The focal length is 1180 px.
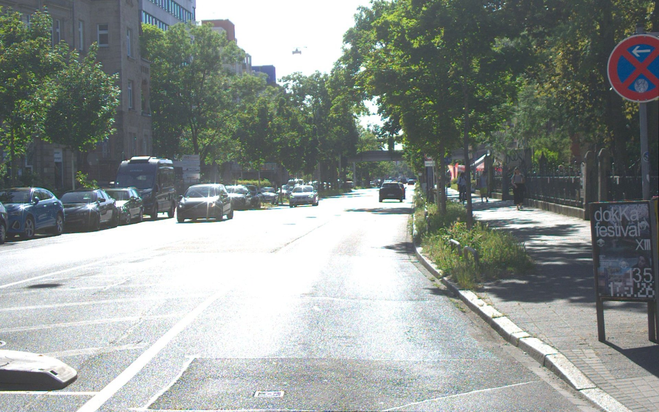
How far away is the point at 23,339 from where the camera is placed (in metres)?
11.4

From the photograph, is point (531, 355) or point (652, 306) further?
point (652, 306)

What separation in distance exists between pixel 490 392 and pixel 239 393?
1.88 m

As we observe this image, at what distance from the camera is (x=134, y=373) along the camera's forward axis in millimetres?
9476

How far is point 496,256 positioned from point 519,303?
3358mm

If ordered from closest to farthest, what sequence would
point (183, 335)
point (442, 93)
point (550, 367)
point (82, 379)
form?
point (82, 379)
point (550, 367)
point (183, 335)
point (442, 93)

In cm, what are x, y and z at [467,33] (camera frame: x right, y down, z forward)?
(263, -313, 2198)

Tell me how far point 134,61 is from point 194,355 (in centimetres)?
6896

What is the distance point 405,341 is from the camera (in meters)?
11.6

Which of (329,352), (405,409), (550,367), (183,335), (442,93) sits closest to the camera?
(405,409)

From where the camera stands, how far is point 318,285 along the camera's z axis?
17.6 m

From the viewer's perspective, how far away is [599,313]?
12832 mm

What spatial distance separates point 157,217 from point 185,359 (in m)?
42.2

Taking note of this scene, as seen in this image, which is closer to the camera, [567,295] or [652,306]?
[652,306]

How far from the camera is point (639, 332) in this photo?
1107 cm

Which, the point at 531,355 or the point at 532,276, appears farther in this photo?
the point at 532,276

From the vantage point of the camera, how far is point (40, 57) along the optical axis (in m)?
36.4

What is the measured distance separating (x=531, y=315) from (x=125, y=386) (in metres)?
5.65

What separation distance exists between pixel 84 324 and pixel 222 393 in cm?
404

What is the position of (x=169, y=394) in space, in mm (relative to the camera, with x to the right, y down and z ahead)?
(-1146, 1388, 8524)

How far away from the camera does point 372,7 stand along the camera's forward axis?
236 ft

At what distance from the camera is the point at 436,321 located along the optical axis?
43.6ft

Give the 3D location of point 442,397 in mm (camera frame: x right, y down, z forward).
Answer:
(853, 1433, 8695)
